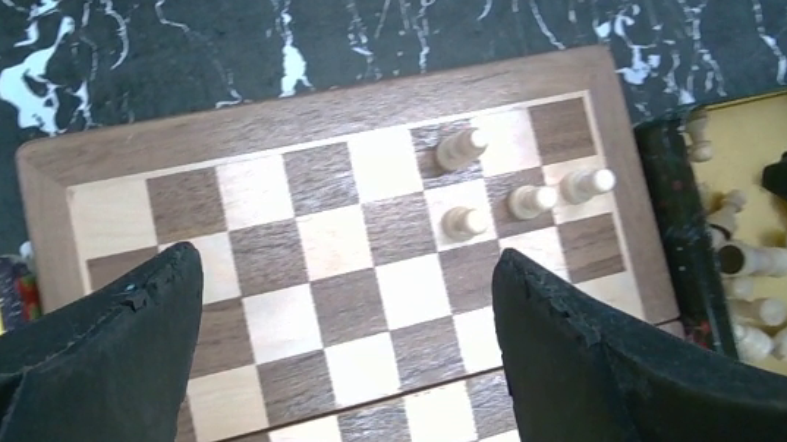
Quick one: fingertip distance to the board at x=299, y=185?
Approx. 5.6 inches

The pawn at x=532, y=199 — how far ahead of the fingertips along the approach axis?
Approx. 3.9 inches

Which direction, left or right, aligns the end effector with the pawn at x=532, y=199?
Right

